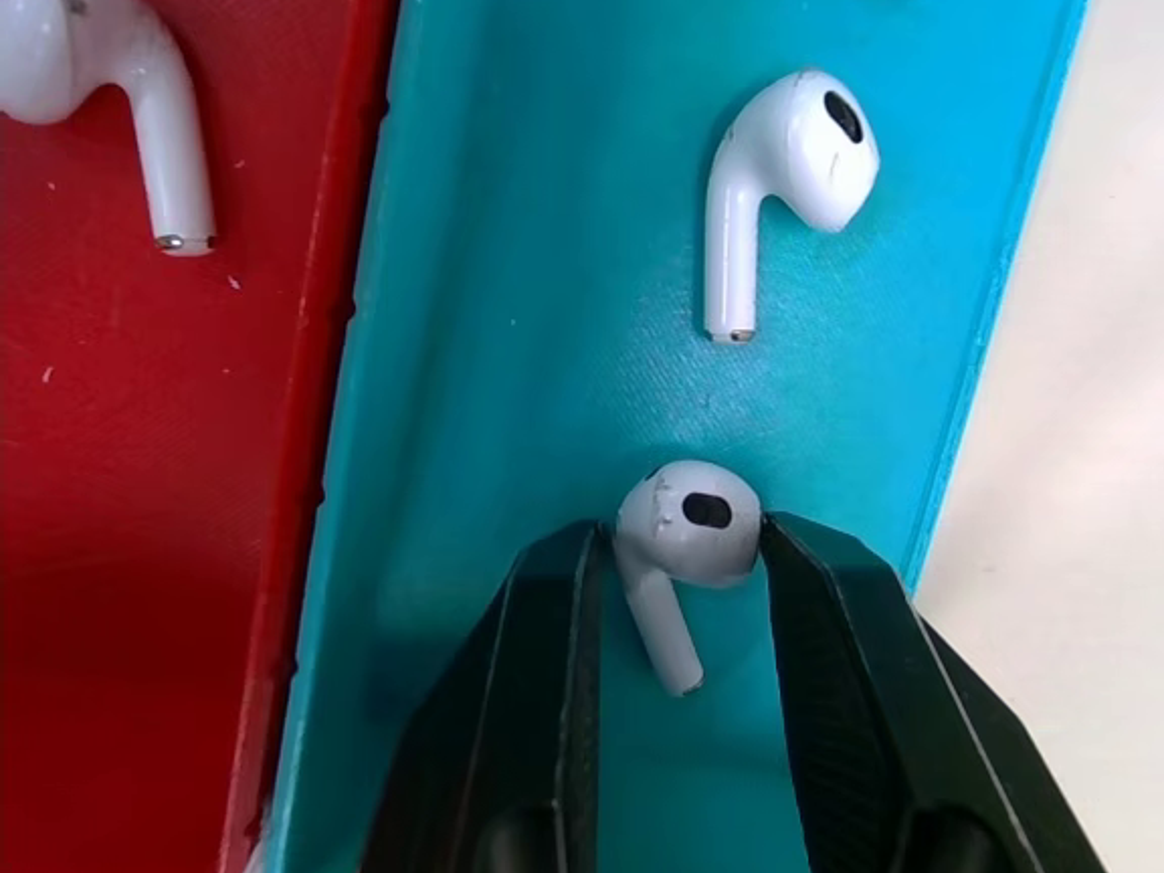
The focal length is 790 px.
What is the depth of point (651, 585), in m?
0.099
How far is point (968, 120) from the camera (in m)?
0.106
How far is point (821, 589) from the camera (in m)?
0.075
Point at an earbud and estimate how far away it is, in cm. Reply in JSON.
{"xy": [684, 534], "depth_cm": 9.2}
